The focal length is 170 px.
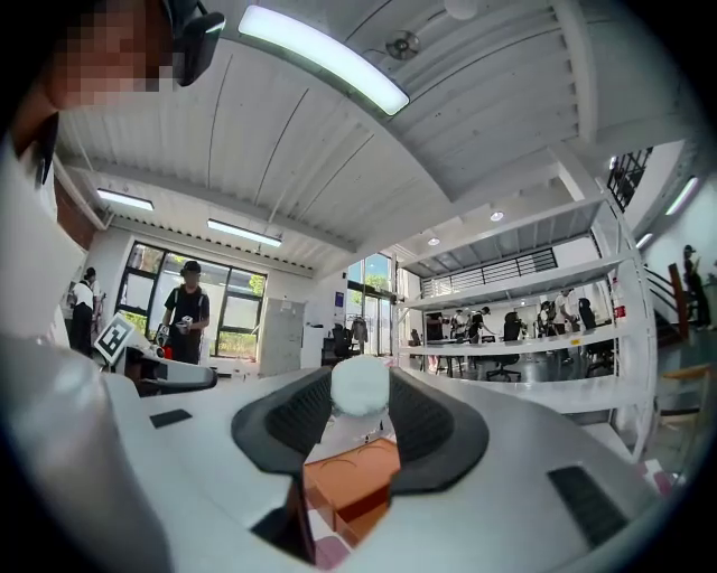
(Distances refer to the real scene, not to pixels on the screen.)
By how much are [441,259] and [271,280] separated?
12.987 feet

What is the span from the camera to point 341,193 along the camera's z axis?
2.08m

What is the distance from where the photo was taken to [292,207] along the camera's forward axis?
231.6cm

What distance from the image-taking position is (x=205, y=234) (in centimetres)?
283.2

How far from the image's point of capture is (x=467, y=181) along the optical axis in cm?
172.3

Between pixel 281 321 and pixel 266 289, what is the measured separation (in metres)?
1.00

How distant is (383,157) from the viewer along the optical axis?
1.56m

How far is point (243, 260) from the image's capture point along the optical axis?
3.59m

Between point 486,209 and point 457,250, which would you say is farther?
point 486,209

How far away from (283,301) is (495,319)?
7633mm

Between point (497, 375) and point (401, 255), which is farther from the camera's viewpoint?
point (401, 255)

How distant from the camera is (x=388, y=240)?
2.80m

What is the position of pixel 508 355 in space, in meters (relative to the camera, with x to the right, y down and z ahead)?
(2.351, 1.116, 2.074)

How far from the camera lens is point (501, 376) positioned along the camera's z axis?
7.476ft

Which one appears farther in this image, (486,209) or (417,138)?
(486,209)

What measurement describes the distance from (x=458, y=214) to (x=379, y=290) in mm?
5175

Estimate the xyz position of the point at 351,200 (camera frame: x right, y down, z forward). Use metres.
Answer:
(-0.130, -1.188, 2.222)
